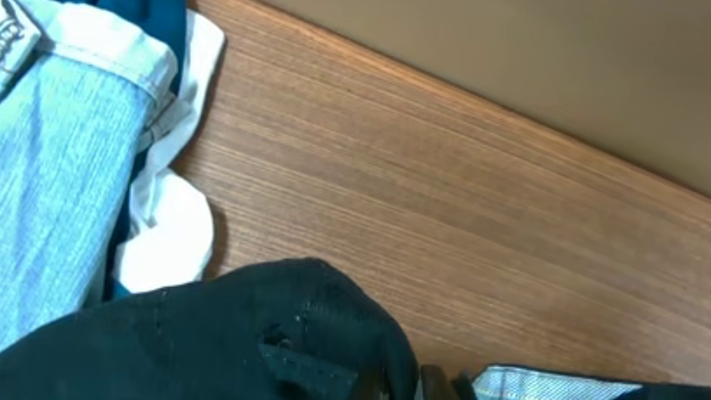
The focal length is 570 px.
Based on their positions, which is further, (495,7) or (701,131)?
(701,131)

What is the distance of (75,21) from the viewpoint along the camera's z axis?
0.336 m

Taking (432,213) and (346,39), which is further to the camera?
(346,39)

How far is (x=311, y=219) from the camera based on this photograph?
37.0 cm

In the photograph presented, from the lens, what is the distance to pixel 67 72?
328 millimetres

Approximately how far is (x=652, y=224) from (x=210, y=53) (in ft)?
1.098

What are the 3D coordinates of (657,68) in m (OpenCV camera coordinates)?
(0.172, -0.074, 0.305)

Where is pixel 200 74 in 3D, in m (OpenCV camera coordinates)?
(-0.101, -0.083, 0.383)

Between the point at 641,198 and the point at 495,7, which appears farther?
the point at 641,198

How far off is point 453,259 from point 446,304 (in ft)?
0.100

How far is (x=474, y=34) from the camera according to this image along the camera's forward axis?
0.345 m

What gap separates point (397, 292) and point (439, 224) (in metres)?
0.054

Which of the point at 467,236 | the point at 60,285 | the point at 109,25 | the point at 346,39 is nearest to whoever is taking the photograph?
the point at 60,285

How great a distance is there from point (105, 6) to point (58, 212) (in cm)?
12.9

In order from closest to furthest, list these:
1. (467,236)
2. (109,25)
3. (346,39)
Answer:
(109,25), (467,236), (346,39)

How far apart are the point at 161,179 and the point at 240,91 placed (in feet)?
0.273

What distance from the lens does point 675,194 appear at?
40.4 cm

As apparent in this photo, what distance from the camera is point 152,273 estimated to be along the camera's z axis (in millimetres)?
326

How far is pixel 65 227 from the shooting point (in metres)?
0.312

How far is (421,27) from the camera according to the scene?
360 mm

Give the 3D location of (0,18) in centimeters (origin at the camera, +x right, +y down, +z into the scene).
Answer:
(-19.3, -10.0, 32.5)

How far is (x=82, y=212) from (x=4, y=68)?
0.298ft

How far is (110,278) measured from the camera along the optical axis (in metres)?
0.324
